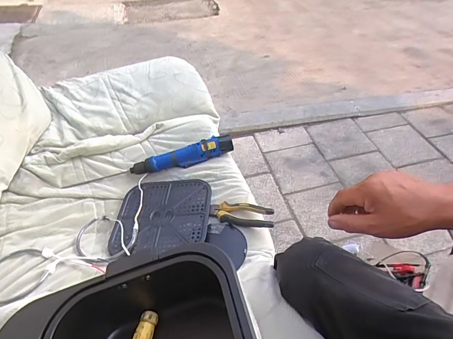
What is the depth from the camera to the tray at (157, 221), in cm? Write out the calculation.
Edges: (114, 223), (208, 216)
Physical size across the view: about 21.6 cm
Size in the image = sqrt((208 - 114)^2 + (223 - 216)^2) = 94 px
Focal length: about 330 px
Depth = focal length * physical size / size in the image = 330 * 21.6 / 94 = 75.8 cm
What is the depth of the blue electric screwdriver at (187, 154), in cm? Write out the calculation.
Edges: (131, 173), (232, 140)
Physical size across the view: about 27.6 cm
Size in the image = sqrt((232 - 131)^2 + (173 - 140)^2) = 106 px
Depth = focal length * physical size / size in the image = 330 * 27.6 / 106 = 85.9 cm
